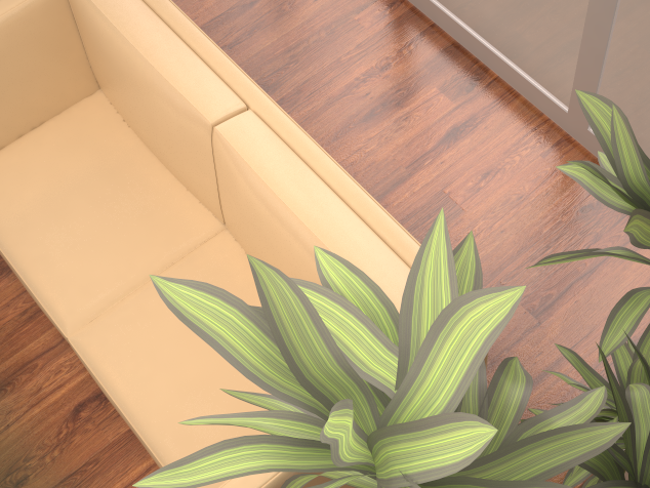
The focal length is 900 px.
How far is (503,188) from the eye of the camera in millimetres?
3291

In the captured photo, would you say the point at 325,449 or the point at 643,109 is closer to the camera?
the point at 325,449

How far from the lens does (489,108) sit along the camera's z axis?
3.48 metres

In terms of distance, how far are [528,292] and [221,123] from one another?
4.01 ft

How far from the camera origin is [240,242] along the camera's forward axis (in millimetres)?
2781

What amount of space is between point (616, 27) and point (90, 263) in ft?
5.80

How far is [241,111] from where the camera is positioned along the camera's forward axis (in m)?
2.57

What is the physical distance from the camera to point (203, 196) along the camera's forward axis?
285 centimetres

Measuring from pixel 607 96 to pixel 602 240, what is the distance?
0.49 metres

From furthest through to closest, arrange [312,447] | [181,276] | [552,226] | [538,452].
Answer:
1. [552,226]
2. [181,276]
3. [312,447]
4. [538,452]

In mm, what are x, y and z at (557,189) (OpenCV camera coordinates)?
(842, -199, 3262)

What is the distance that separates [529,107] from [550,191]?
386 millimetres

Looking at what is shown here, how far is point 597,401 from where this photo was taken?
3.97 ft

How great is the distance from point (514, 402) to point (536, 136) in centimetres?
222

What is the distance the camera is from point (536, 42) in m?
3.19

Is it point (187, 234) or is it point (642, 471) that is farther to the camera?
point (187, 234)

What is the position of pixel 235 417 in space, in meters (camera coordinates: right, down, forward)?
(-0.12, 0.24, 1.22)

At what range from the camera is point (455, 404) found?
87 centimetres

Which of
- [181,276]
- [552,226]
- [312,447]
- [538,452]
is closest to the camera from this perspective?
[538,452]

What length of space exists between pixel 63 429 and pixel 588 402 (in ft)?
7.30

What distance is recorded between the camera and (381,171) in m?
3.39

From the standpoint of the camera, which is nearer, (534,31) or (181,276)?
(181,276)

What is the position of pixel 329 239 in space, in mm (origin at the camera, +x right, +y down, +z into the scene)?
(12, -11, 2293)
